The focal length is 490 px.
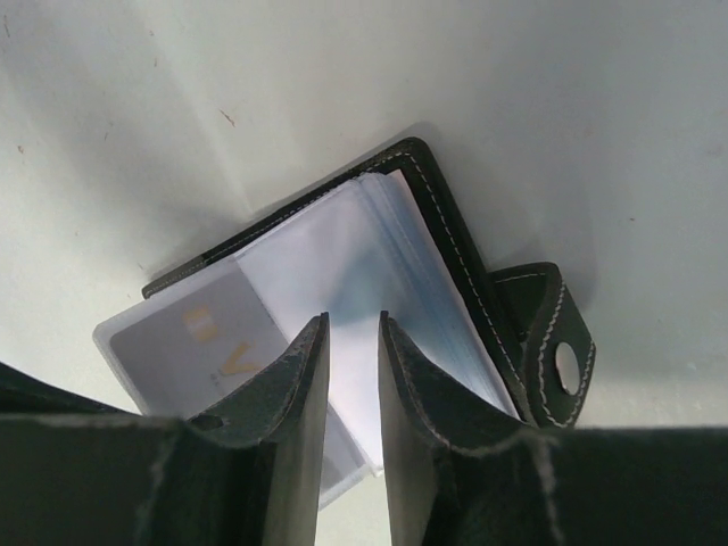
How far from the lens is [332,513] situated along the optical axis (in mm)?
227

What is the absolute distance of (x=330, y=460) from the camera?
0.584 feet

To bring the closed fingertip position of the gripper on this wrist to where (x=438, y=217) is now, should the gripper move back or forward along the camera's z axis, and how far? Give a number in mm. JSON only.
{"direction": "back", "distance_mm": 23}

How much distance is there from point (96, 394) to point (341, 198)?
266mm

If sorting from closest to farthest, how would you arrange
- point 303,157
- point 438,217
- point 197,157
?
point 438,217 → point 303,157 → point 197,157

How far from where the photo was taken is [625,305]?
0.381ft

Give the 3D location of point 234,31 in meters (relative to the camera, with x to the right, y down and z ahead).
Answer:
(-0.037, -0.070, 0.140)

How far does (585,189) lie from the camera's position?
11.0cm

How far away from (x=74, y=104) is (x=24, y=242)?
0.12 meters

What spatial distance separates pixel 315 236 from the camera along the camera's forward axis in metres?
0.15

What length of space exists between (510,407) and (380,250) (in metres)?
0.06

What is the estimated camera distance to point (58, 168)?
0.728 ft

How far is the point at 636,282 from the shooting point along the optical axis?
113 millimetres

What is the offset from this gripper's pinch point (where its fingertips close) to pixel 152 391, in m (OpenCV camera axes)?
(-0.066, 0.022, 0.010)

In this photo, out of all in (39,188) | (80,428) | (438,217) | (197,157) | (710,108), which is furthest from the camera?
(39,188)

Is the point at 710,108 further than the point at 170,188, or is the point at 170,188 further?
the point at 170,188

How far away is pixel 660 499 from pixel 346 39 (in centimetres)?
12.1

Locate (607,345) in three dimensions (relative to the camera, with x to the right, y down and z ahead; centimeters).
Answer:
(6.1, 1.8, 12.2)

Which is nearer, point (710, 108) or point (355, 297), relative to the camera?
point (710, 108)

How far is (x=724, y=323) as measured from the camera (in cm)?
10.7

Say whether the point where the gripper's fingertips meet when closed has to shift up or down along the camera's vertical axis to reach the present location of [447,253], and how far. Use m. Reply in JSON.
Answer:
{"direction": "up", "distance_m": 0.022}

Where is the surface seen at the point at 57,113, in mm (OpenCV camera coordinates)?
(-130, -68, 204)

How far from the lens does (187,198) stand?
183mm

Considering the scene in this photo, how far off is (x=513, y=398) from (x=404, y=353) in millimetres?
42

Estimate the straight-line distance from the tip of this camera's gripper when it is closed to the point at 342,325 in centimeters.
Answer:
0.7

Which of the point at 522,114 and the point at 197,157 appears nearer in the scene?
the point at 522,114
